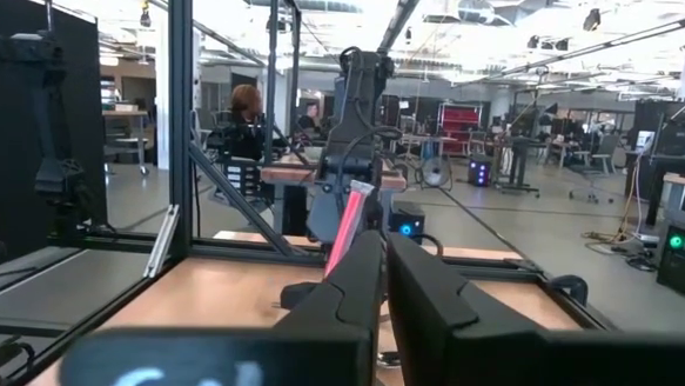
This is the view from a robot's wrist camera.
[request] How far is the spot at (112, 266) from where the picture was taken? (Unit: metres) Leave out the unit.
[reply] 2.61
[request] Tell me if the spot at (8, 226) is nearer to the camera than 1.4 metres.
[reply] No.
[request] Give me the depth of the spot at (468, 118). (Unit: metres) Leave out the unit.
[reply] 4.86
